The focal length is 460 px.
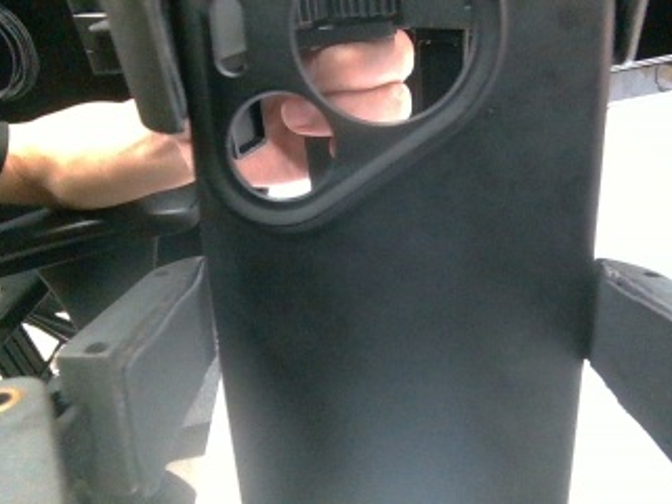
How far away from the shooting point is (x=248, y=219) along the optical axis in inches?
3.54

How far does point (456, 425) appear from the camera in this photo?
0.290 feet

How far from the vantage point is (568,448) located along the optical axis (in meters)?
0.093

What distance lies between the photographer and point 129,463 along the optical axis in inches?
2.56

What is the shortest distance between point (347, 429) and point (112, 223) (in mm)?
343

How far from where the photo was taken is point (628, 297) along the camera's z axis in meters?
0.078

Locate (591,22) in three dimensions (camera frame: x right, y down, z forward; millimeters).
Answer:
(45, -41, 79)

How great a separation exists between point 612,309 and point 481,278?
26 millimetres

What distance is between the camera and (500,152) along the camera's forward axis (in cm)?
7.3

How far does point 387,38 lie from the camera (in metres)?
0.152

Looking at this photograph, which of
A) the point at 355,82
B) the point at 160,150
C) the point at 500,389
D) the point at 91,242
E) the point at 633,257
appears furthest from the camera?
the point at 91,242

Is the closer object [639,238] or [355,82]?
[355,82]

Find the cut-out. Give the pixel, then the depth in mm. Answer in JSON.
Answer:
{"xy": [374, 95], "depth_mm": 168}

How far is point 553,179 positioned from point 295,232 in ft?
0.149

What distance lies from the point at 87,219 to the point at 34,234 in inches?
1.61

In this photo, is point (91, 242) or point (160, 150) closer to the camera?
point (160, 150)

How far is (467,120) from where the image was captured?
0.072 m

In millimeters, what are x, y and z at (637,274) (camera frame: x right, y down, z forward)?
(57, 4, 83)
